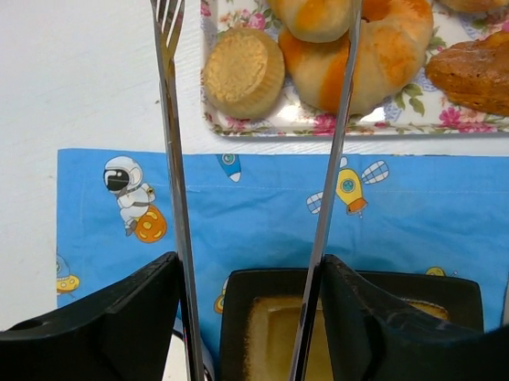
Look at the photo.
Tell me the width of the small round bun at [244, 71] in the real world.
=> 0.06m
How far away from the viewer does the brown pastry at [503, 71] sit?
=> 0.25m
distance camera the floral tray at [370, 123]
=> 0.29m
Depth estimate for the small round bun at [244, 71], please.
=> 0.26m
